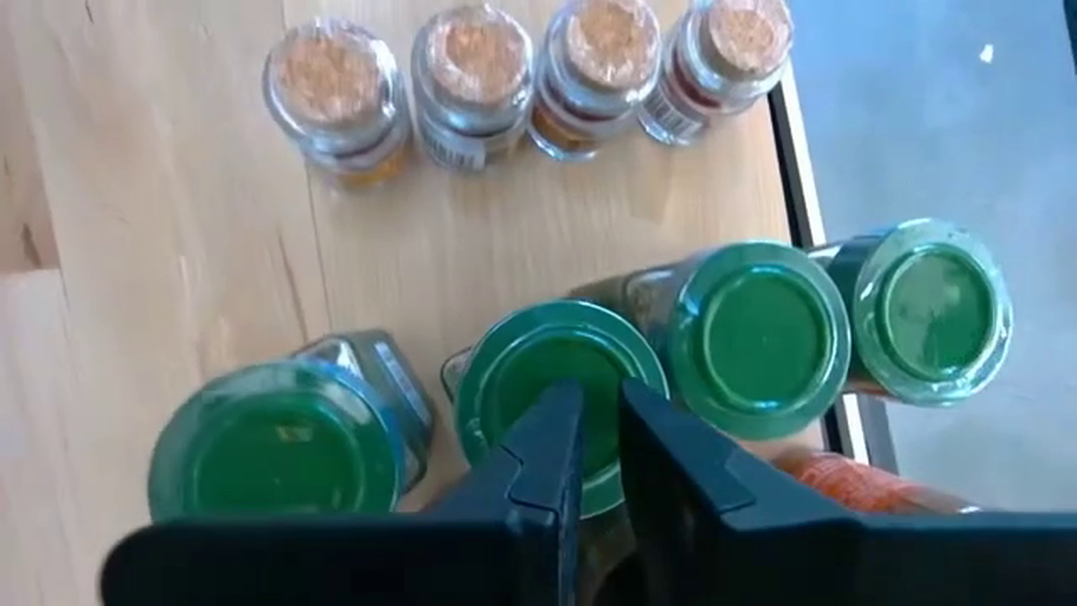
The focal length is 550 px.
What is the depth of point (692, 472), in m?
0.068
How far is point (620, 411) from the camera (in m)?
0.102
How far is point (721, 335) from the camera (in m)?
0.118
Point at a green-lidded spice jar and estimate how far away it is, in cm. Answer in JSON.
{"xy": [914, 271], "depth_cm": 12.6}
